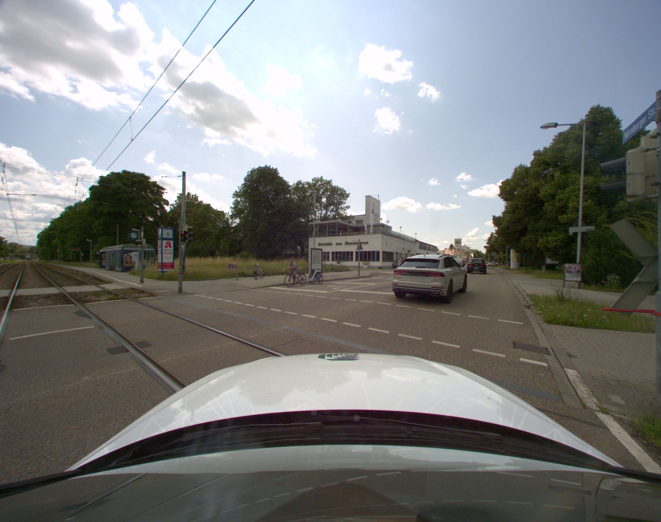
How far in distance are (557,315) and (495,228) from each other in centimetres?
2795

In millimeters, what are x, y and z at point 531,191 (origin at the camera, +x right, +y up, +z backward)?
(20177, 6862, -25399)

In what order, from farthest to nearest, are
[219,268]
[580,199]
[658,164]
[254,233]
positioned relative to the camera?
[254,233] > [580,199] > [219,268] > [658,164]

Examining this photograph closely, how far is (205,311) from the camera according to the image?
7.46 m

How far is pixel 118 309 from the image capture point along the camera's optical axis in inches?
304

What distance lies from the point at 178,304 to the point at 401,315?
24.8ft

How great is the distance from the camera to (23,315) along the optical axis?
6784 millimetres

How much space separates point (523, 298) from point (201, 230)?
55.1 meters

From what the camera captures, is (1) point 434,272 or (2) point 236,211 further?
(2) point 236,211

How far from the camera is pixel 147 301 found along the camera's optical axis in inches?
364

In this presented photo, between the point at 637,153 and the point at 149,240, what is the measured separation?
214ft

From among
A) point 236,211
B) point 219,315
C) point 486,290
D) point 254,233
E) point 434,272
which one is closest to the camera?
point 219,315

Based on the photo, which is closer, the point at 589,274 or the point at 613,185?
the point at 613,185

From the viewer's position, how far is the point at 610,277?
11.4 m

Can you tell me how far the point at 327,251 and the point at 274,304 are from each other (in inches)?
1251

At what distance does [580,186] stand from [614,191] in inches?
1041

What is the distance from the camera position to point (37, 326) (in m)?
5.69

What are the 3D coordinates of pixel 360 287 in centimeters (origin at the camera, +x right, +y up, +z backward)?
(136, -148, -1328)

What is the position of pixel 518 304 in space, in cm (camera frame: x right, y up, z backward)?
(630, -153, -851)

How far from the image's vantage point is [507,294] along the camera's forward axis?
10.5 meters

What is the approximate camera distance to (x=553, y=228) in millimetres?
24710

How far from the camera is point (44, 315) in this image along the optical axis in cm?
671

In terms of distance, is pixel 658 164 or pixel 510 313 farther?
pixel 510 313
